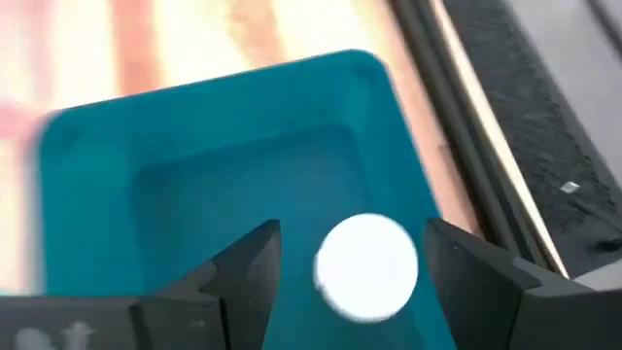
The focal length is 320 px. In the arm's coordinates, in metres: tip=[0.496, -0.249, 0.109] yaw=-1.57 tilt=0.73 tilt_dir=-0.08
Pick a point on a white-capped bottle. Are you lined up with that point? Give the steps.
White-capped bottle: at (366, 266)
Going straight down, the gripper lands at: (328, 247)
Error right in the picture ≈ 0.016 m
Error up in the picture ≈ -0.009 m
Picture right, in the arm's axes = (cos(yaw), sin(yaw)) = (cos(-1.57), sin(-1.57)) = (0.001, -1.000)
Picture up, in the arm's axes = (-sin(yaw), cos(yaw)) = (1.000, 0.001)
Move = error right · picture right + error up · picture up = 0.016 · (0.001, -1.000) + (-0.009) · (1.000, 0.001) = (-0.009, -0.016) m
Goal = tip + move = (0.496, -0.249) + (-0.009, -0.016) = (0.487, -0.265) m
Length of the move = √((-0.009)² + (-0.016)²) = 0.018 m
Lined up (within 0.02 m)? 0.018 < 0.02, so yes
